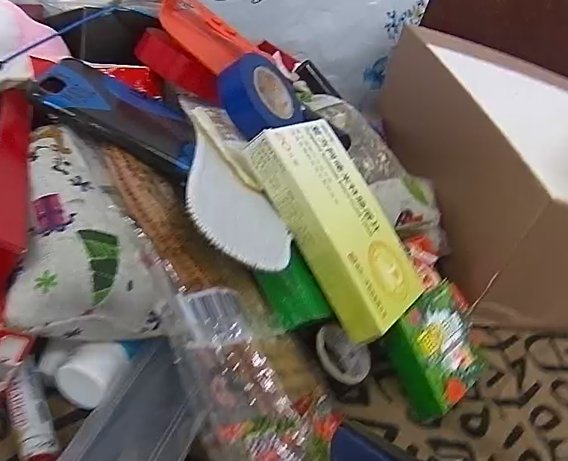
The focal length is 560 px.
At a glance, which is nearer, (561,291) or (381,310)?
(381,310)

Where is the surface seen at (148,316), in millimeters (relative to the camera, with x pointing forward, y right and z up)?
(236, -59, -38)

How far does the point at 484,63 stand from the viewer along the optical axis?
53.9 cm

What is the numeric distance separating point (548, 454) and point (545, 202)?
0.15 m

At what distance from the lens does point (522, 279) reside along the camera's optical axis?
35.6 centimetres

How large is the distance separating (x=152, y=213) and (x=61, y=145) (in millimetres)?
62

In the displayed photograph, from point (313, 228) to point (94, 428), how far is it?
14.4cm

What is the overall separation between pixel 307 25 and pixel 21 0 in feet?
0.89

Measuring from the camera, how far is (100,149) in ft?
0.88

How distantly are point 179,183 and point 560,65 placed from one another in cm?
53.0

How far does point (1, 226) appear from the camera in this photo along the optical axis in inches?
7.86

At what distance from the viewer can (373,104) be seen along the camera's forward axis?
55.9 centimetres

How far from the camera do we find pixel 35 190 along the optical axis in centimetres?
23.4

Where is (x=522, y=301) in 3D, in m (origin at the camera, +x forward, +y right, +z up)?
(0.372, 0.175, -0.046)

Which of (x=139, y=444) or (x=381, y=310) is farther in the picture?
(x=381, y=310)

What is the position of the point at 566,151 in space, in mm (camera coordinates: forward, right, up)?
(627, 359, 105)

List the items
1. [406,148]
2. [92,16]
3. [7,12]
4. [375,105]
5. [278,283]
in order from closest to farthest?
[278,283] → [7,12] → [92,16] → [406,148] → [375,105]

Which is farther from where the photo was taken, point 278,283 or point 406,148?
point 406,148

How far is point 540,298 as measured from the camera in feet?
1.23

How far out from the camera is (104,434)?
20.5cm

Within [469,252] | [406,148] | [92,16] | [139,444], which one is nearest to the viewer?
[139,444]

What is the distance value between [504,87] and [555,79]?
0.07 meters

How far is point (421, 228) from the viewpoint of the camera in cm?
38.5
